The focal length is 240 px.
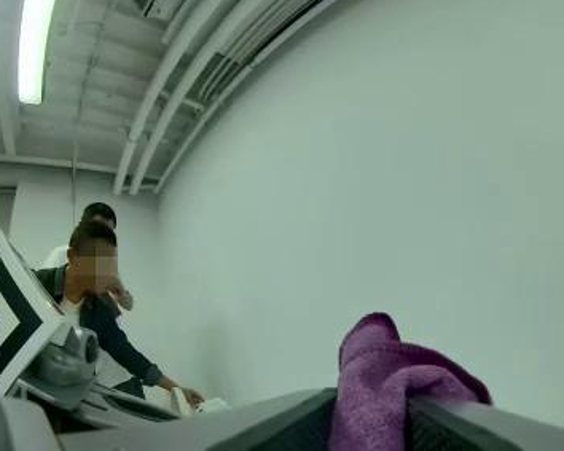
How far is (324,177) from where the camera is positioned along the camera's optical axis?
1.019 m

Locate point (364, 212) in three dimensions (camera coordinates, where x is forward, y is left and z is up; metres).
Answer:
(0.851, -0.293, 0.053)

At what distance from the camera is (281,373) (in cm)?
108.3

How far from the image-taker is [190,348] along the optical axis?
1913mm

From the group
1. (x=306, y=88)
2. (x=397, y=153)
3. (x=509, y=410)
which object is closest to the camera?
(x=509, y=410)

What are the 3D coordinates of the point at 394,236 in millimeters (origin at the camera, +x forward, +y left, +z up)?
(747, -371, -29)

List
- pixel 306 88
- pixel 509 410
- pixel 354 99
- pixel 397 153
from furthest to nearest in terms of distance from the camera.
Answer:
pixel 306 88 → pixel 354 99 → pixel 397 153 → pixel 509 410

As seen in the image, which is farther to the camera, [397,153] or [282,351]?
[282,351]

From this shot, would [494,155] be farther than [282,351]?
No

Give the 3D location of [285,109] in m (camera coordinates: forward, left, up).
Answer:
(1.288, 0.002, 0.616)

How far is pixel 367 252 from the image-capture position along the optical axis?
2.680 ft

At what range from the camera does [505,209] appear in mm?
488

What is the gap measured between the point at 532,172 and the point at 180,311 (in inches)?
96.25

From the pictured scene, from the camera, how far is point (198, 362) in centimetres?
180.3

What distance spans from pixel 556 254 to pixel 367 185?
2.171 ft

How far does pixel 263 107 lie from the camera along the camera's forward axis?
1451 mm

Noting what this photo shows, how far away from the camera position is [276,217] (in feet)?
3.972

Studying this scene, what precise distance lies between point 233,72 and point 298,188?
44.57 inches

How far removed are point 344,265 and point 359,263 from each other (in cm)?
6.4

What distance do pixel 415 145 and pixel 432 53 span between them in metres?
0.404

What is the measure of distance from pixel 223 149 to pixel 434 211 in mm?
1459

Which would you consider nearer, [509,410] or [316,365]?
[509,410]

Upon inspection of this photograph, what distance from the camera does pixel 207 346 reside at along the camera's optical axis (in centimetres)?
167.3
